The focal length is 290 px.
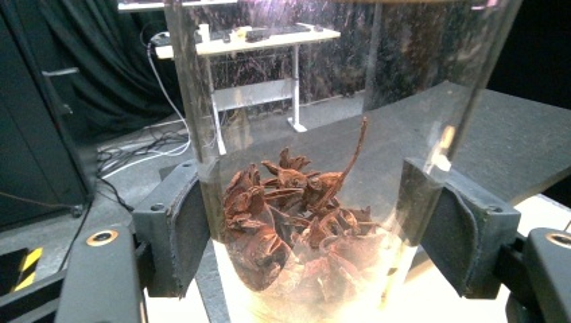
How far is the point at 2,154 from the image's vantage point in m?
1.184

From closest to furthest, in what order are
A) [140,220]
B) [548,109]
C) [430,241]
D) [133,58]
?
[140,220] < [430,241] < [548,109] < [133,58]

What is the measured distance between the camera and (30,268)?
1171mm

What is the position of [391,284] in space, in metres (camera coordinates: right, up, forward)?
(0.028, -0.033, 0.079)

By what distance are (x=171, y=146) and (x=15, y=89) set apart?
0.914 meters

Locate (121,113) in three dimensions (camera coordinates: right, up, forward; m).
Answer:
(-1.076, 0.313, 1.906)

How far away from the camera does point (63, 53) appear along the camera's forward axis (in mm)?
1595

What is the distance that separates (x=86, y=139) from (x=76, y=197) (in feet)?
1.308

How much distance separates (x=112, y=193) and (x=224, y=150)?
179.2cm

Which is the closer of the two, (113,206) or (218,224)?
(218,224)

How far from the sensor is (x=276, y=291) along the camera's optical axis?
2.98 inches

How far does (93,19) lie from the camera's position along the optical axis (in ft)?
5.239

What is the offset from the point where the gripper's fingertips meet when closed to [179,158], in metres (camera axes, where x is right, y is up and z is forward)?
(-0.679, 0.028, 1.727)

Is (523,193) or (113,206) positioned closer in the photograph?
(523,193)

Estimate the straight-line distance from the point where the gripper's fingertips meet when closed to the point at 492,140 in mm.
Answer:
300

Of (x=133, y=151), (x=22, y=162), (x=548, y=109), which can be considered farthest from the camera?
(x=133, y=151)

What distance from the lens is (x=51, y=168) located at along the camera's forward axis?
4.260ft

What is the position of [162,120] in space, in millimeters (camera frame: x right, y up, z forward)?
(-871, 289, 2053)

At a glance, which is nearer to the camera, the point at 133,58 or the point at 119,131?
the point at 133,58

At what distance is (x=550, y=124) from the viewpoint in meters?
0.348

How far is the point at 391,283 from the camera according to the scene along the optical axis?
0.257ft

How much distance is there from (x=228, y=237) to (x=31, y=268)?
1548 mm

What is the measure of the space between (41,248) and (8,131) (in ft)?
1.686

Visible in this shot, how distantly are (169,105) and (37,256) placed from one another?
113.4cm

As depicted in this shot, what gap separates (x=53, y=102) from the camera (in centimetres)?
119.1

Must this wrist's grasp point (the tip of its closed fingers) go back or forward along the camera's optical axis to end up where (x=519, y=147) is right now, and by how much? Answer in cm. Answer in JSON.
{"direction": "forward", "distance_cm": 19.0}

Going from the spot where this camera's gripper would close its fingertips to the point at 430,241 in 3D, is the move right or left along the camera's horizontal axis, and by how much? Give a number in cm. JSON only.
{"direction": "right", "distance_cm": 3.4}
